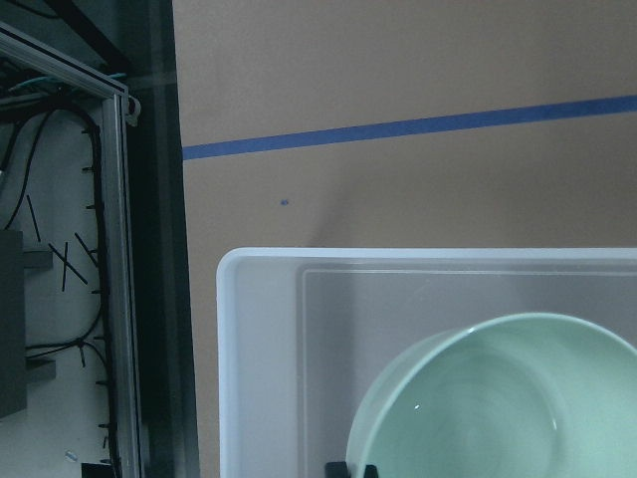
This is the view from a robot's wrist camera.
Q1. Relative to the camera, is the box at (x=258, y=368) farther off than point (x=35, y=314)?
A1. no

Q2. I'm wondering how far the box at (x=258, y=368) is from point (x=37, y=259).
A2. 116.2 centimeters

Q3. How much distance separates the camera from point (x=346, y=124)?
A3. 32.0 centimeters

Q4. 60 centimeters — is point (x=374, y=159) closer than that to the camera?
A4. yes

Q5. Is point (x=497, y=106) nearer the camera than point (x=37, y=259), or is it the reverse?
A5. point (x=497, y=106)

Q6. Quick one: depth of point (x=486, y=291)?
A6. 29.6 centimeters

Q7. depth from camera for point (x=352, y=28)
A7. 32.0 centimeters

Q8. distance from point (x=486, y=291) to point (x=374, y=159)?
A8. 11.3 centimeters

